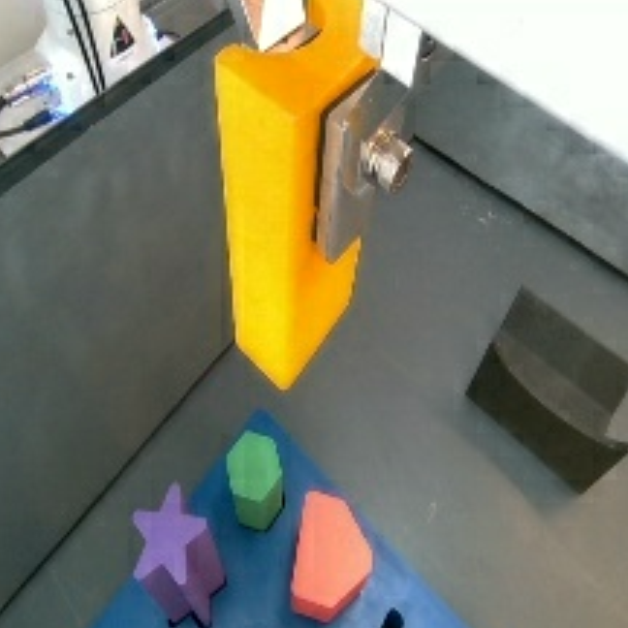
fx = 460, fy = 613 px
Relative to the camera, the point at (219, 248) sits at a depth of 472 millimetres.
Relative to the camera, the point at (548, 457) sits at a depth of 444 millimetres.
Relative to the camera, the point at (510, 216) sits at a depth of 597 millimetres.
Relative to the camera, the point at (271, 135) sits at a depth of 120 millimetres.
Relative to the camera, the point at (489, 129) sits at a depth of 607 millimetres.
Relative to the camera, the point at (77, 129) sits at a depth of 401 millimetres.
